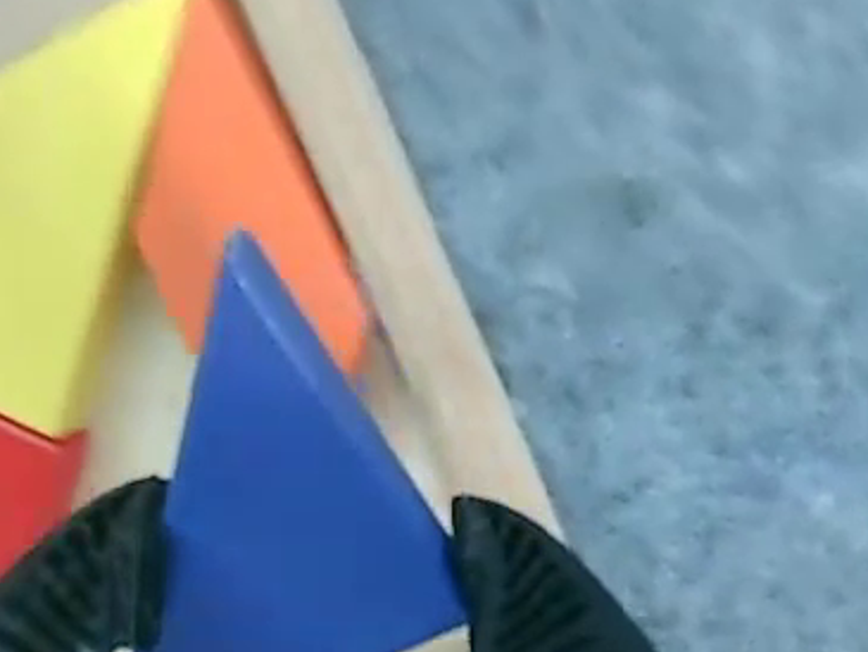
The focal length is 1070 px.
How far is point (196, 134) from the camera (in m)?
0.141
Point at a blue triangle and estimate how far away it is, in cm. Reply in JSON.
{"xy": [310, 553], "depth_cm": 11.7}
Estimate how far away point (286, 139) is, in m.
0.139
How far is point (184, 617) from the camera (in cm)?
12.3
